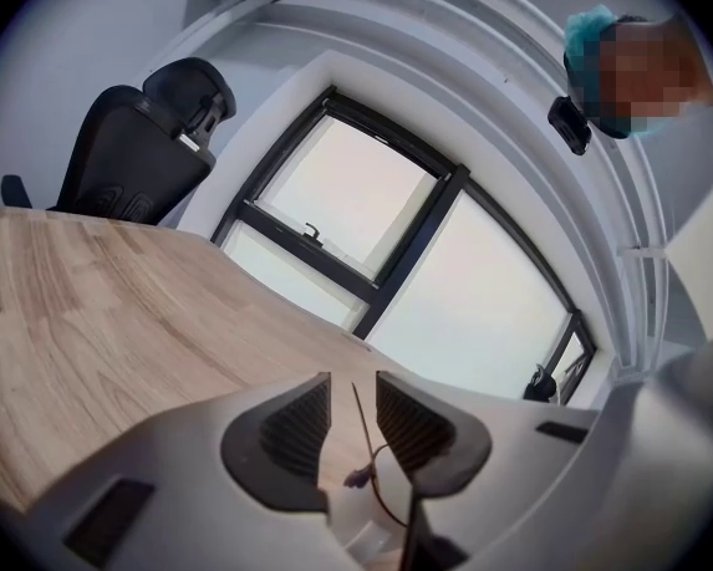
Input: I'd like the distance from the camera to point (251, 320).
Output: 13.0 in
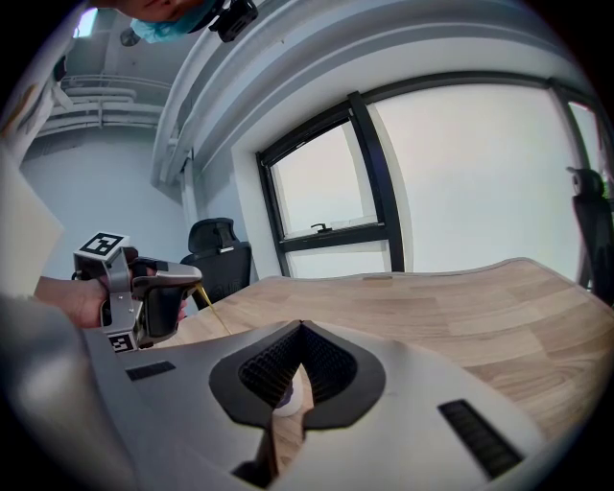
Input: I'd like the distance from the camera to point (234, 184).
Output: 37.5 in
